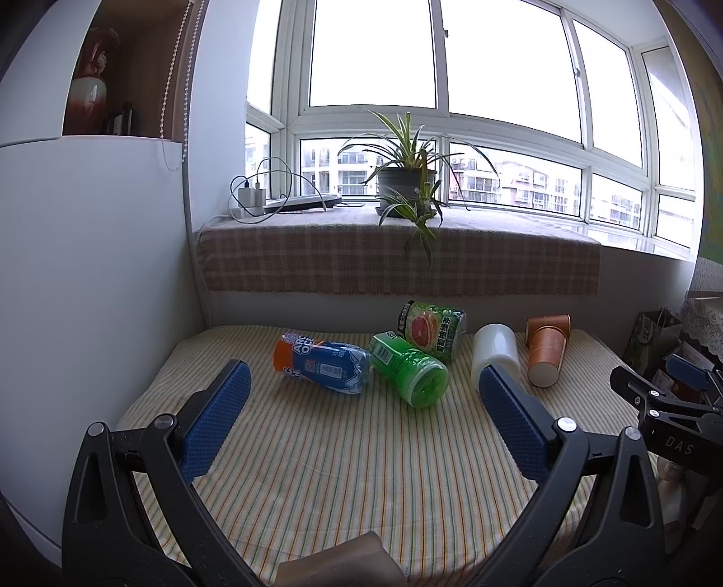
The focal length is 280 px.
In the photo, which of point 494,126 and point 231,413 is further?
point 494,126

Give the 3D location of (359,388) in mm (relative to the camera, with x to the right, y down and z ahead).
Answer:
(-4, 130, 338)

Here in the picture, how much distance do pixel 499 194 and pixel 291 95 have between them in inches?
43.72

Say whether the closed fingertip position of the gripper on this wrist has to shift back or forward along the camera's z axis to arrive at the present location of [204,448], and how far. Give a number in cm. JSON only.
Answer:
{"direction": "back", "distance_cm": 6.5}

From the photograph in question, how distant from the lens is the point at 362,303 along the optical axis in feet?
1.785

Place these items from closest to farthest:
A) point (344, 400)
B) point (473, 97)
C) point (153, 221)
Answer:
point (344, 400)
point (153, 221)
point (473, 97)

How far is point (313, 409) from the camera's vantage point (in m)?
0.327

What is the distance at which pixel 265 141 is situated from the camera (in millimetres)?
1021

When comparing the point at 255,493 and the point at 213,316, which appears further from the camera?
the point at 213,316

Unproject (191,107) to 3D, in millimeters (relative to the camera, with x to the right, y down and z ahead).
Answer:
(-361, -379, 419)

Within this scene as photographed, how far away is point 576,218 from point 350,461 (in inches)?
65.81

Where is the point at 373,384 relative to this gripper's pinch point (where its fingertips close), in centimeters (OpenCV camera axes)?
(1.6, 10.4, 24.7)

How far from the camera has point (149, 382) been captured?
0.363 meters

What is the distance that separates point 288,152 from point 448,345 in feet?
3.617

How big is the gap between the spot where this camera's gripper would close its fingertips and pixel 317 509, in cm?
18.8

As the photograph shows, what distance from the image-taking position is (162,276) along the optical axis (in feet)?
1.409

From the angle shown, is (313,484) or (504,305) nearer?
(313,484)

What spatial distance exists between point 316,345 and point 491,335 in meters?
0.250

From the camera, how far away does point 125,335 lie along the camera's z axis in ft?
1.045

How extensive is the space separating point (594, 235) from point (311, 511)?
178.9 cm

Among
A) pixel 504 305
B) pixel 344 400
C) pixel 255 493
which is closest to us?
pixel 255 493

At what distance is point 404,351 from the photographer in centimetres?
35.2

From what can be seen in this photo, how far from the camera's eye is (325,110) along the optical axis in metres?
1.062

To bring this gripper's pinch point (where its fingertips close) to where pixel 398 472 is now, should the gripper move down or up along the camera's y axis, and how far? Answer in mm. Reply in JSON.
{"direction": "down", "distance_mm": 156}

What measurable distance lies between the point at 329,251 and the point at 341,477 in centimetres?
38.1

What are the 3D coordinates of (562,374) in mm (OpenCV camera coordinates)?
(337, 148, 363)

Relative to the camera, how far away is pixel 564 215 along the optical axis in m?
1.231
